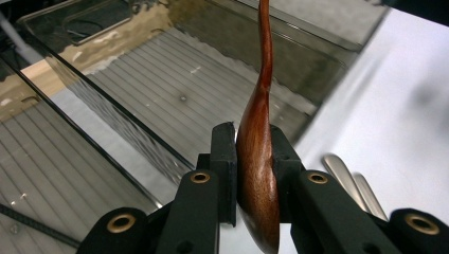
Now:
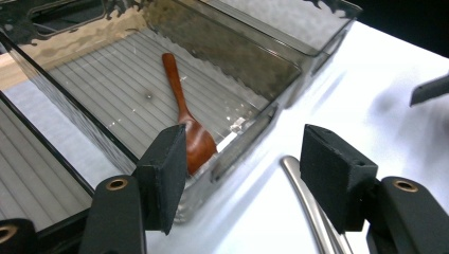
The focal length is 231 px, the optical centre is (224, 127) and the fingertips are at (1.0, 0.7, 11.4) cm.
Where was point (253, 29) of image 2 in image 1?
[284, 23]
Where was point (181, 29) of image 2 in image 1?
[209, 27]
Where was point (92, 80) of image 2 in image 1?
[125, 84]
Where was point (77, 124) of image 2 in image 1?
[119, 130]
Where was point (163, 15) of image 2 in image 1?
[190, 14]
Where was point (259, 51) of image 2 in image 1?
[296, 47]
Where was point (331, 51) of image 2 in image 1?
[365, 42]
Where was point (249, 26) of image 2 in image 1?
[279, 20]
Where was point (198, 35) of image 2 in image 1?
[227, 33]
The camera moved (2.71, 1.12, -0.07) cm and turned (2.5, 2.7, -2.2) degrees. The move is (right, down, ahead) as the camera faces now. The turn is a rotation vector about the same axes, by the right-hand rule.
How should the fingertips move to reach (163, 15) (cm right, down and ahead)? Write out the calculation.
In image 1: (190, 14)
Lens distortion: small
Without the rotation = (190, 14) rotated by (-2.5, -2.7, 2.2) degrees = (184, 24)
Parallax in x = 184 - 163 = 21 px
Pixels from centre = 184 - 224 = -40 px
Depth = (focal length * move right - pixels from centre * move ahead) / parallax = (231 * 2.71 - (-40) * (-0.07)) / 21 = (626.01 - 2.8) / 21 = 623.21 / 21 = 29.7 cm
Right of the camera = (x - centre x) * depth / focal length = (163 - 224) * 29.7 / 231 = -7.8 cm
Down from the camera = (y - centre y) * depth / focal length = (15 - 127) * 29.7 / 231 = -14.4 cm
Offset = (right, down, depth) - fingertips = (-7.8, -14.4, 29.7) - (1.0, 0.7, 11.4) = (-8.8, -15.1, 18.3) cm
Between the fingers? no
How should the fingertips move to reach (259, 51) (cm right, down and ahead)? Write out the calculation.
In image 1: (296, 47)
Lens distortion: small
Without the rotation = (296, 47) rotated by (-2.5, -2.7, 2.2) degrees = (286, 62)
Parallax in x = 286 - 259 = 27 px
Pixels from centre = 286 - 224 = 62 px
Depth = (focal length * move right - pixels from centre * move ahead) / parallax = (231 * 2.71 - 62 * (-0.07)) / 27 = (626.01 - (-4.34)) / 27 = 630.35 / 27 = 23.3 cm
Right of the camera = (x - centre x) * depth / focal length = (259 - 224) * 23.3 / 231 = 3.5 cm
Down from the camera = (y - centre y) * depth / focal length = (51 - 127) * 23.3 / 231 = -7.7 cm
Offset = (right, down, depth) - fingertips = (3.5, -7.7, 23.3) - (1.0, 0.7, 11.4) = (2.5, -8.4, 11.9) cm
Between the fingers? no
